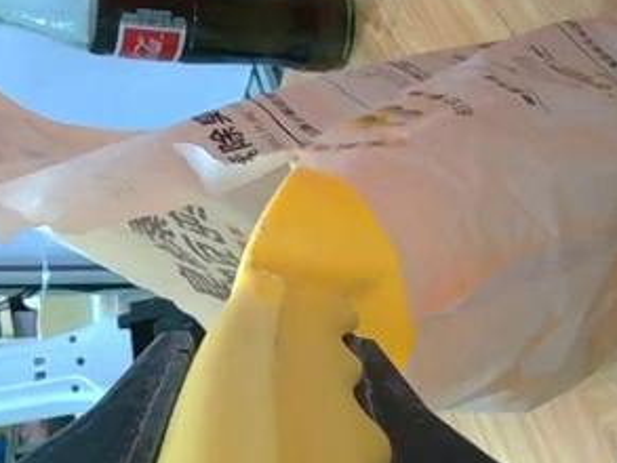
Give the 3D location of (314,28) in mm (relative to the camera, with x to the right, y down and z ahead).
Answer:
(4, -145, 651)

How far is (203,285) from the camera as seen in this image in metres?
0.230

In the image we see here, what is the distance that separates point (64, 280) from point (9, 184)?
74.7cm

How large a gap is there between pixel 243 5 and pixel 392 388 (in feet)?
1.804

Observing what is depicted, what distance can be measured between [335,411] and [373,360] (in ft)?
0.081

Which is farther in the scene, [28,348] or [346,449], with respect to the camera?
[28,348]

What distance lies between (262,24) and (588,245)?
1.375ft

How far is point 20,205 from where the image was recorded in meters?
0.230

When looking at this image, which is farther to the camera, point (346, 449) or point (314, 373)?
point (314, 373)

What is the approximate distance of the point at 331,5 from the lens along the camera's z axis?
0.655 meters

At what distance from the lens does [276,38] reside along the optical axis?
0.644 metres

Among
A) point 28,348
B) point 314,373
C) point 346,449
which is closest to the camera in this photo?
point 346,449

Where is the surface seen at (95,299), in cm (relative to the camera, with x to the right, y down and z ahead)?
(-22.6, 7.3, 94.7)

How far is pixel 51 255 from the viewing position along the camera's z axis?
3.128 ft

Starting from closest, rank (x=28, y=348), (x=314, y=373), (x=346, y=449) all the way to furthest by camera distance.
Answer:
(x=346, y=449), (x=314, y=373), (x=28, y=348)

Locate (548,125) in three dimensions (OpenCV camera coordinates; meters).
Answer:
(0.066, -0.029, 0.253)

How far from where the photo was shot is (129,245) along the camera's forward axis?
0.739 feet

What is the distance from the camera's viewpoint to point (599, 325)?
0.286 metres

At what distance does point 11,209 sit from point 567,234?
0.493 feet

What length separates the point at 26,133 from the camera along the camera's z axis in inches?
11.13

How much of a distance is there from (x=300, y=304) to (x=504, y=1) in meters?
0.379

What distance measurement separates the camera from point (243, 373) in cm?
10.6
